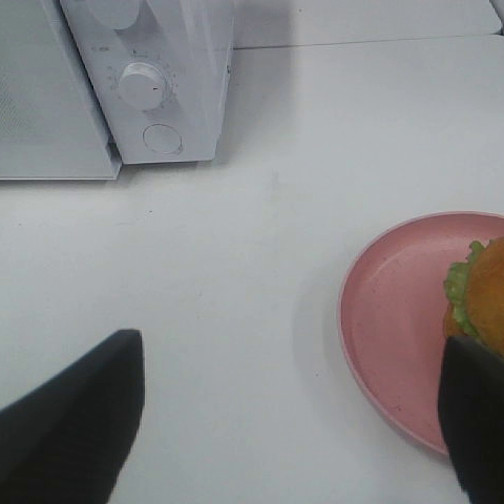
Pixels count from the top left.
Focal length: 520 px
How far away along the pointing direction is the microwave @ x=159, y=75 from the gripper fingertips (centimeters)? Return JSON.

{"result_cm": 35.6}

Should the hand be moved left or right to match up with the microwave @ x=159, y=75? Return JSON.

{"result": "left"}

